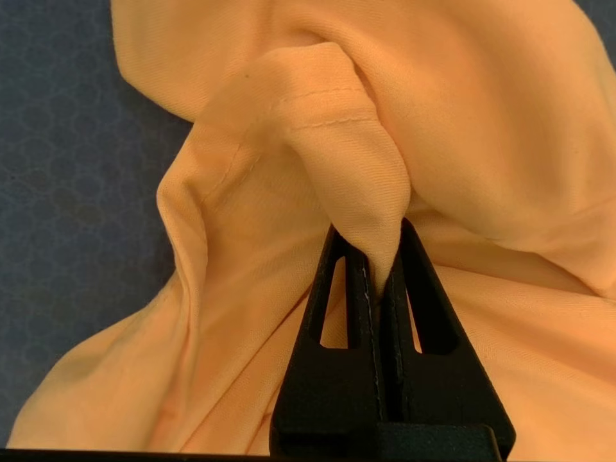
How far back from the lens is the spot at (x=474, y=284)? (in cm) Roughly 12.7 cm.
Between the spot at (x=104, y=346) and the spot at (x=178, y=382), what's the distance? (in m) About 0.026 m apart.
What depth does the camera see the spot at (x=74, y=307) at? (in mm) That's 128 mm.
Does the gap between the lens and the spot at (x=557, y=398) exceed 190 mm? No.
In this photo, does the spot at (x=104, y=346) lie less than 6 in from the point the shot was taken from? Yes.
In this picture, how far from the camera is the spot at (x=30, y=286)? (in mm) Depth: 126 mm.
